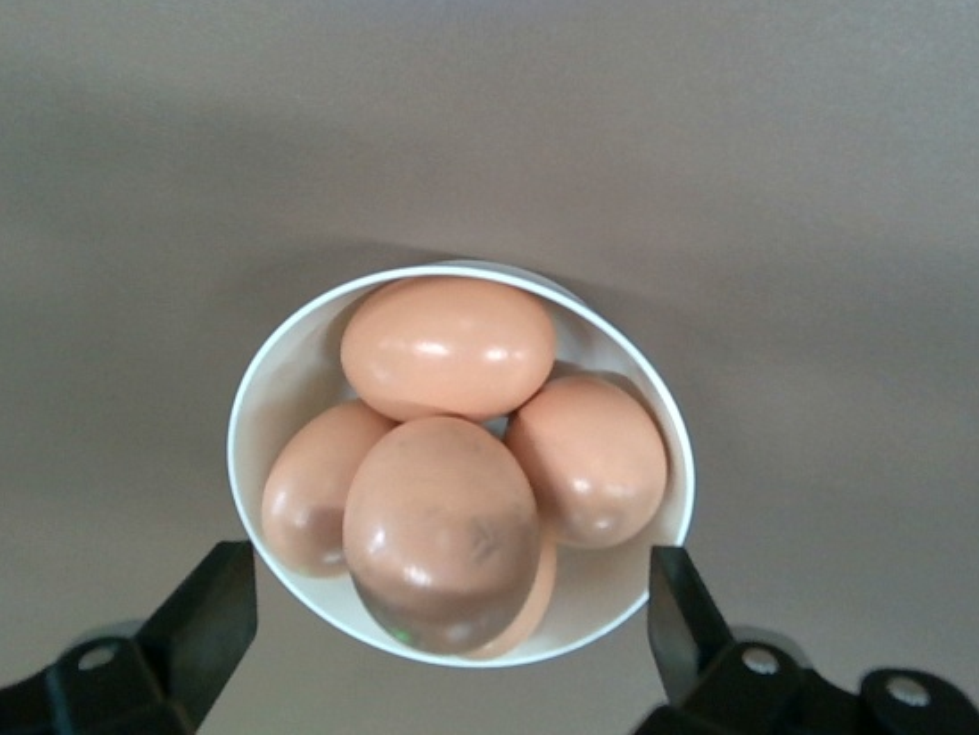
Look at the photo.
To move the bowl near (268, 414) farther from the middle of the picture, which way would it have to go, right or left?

left

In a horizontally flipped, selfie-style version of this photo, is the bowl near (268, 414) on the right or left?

right

